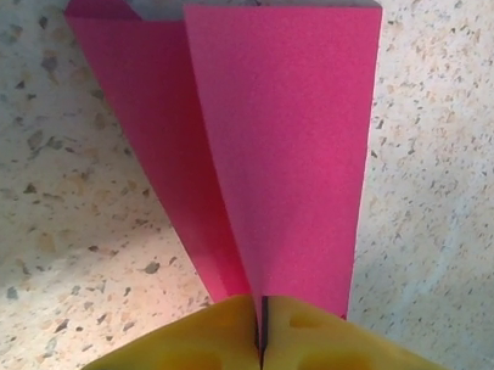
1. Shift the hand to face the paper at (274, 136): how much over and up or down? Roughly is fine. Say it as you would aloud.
right zero centimetres and up two centimetres
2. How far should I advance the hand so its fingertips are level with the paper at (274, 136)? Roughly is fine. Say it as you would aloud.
four centimetres
